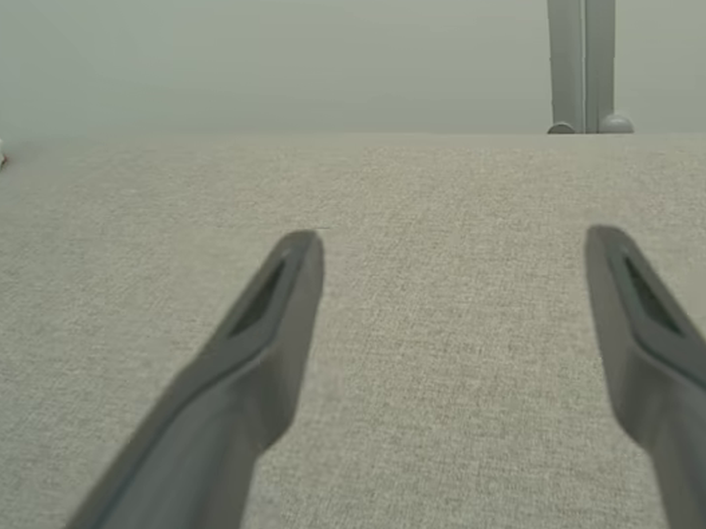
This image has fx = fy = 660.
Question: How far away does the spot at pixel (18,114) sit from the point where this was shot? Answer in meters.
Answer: Approximately 1.068 m.

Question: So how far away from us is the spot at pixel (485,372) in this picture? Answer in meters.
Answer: Approximately 0.269 m.

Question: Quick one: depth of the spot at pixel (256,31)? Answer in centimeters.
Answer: Approximately 83.5 cm.

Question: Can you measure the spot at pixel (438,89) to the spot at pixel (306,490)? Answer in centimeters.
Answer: Approximately 63.5 cm.

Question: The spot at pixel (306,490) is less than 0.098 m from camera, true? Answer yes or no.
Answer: No.

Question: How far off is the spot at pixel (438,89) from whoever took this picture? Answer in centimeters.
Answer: Approximately 79.4 cm.

